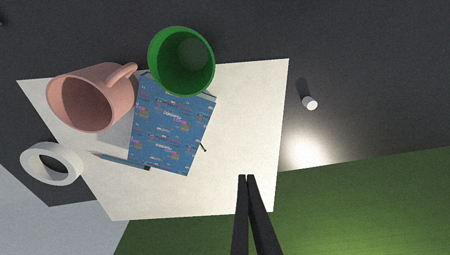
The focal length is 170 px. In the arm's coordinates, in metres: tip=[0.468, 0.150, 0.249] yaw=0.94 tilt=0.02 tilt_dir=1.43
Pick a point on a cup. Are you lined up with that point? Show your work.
Cup: pixel (181, 61)
Spot straight below the gripper: (231, 91)
Gap right in the picture: about -0.085 m
Gap up in the picture: about 0.053 m
Picture right, in the arm's axes = (cos(yaw), sin(yaw)) = (cos(0.94), sin(0.94)) = (0.590, 0.808)
Picture up, in the arm's axes = (-sin(yaw), cos(yaw)) = (-0.808, 0.590)
Move = gap right * picture right + gap up * picture up = -0.085 * (0.590, 0.808) + 0.053 * (-0.808, 0.590) = (-0.093, -0.037) m
Goal = tip + move = (0.468, 0.150) + (-0.093, -0.037) = (0.375, 0.113) m
Distance to move = sqrt((-0.093)^2 + (-0.037)^2) = 0.100 m
Lined up (within 0.02 m)? 0.100 >= 0.02, so no
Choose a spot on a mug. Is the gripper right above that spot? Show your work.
Mug: pixel (89, 100)
Spot straight below the gripper: (231, 91)
Gap right in the picture: about -0.242 m
Gap up in the picture: about -0.004 m
Picture right, in the arm's axes = (cos(yaw), sin(yaw)) = (cos(0.94), sin(0.94)) = (0.590, 0.808)
Picture up, in the arm's axes = (-sin(yaw), cos(yaw)) = (-0.808, 0.590)
Move = gap right * picture right + gap up * picture up = -0.242 * (0.590, 0.808) + (-0.004) * (-0.808, 0.590) = (-0.140, -0.198) m
Goal = tip + move = (0.468, 0.150) + (-0.140, -0.198) = (0.328, -0.048) m
Distance to move = sqrt((-0.140)^2 + (-0.198)^2) = 0.242 m
Lined up (within 0.02 m)? 0.242 >= 0.02, so no
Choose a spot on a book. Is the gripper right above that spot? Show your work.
Book: pixel (167, 127)
Spot straight below the gripper: (231, 91)
Gap right in the picture: about -0.118 m
Gap up in the picture: about -0.057 m
Picture right, in the arm's axes = (cos(yaw), sin(yaw)) = (cos(0.94), sin(0.94)) = (0.590, 0.808)
Picture up, in the arm's axes = (-sin(yaw), cos(yaw)) = (-0.808, 0.590)
Move = gap right * picture right + gap up * picture up = -0.118 * (0.590, 0.808) + (-0.057) * (-0.808, 0.590) = (-0.024, -0.129) m
Goal = tip + move = (0.468, 0.150) + (-0.024, -0.129) = (0.444, 0.021) m
Distance to move = sqrt((-0.024)^2 + (-0.129)^2) = 0.131 m
Lined up (within 0.02 m)? 0.131 >= 0.02, so no
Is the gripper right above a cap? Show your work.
Cap: pixel (309, 103)
Spot straight below the gripper: (231, 91)
Gap right in the picture: about 0.138 m
Gap up in the picture: about -0.017 m
Picture right, in the arm's axes = (cos(yaw), sin(yaw)) = (cos(0.94), sin(0.94)) = (0.590, 0.808)
Picture up, in the arm's axes = (-sin(yaw), cos(yaw)) = (-0.808, 0.590)
Move = gap right * picture right + gap up * picture up = 0.138 * (0.590, 0.808) + (-0.017) * (-0.808, 0.590) = (0.095, 0.101) m
Goal = tip + move = (0.468, 0.150) + (0.095, 0.101) = (0.563, 0.251) m
Distance to move = sqrt(0.095^2 + 0.101^2) = 0.139 m
Lined up (within 0.02 m)? 0.139 >= 0.02, so no
